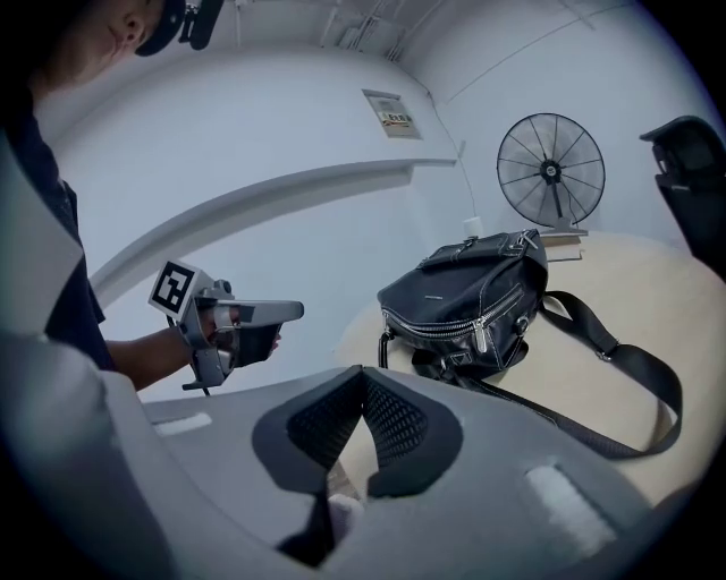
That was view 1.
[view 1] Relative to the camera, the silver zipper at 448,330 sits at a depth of 19cm.
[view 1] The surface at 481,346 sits 16cm from the camera.
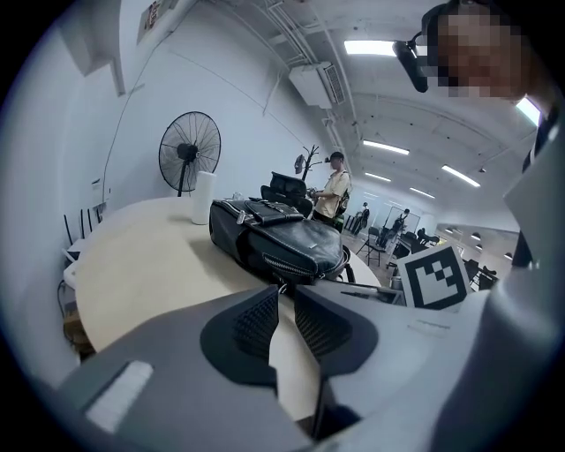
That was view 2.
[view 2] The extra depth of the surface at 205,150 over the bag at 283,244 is 93cm.
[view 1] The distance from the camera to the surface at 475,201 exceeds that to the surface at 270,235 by 49cm.
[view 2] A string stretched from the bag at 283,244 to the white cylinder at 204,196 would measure 31cm.
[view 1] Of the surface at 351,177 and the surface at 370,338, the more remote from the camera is the surface at 351,177.
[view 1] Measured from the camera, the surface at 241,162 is 65cm away.
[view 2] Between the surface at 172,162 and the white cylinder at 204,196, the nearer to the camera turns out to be the white cylinder at 204,196.
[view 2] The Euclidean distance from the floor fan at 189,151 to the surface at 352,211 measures 473cm.
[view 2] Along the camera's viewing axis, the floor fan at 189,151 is 102cm out.
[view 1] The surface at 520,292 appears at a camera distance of 18cm.
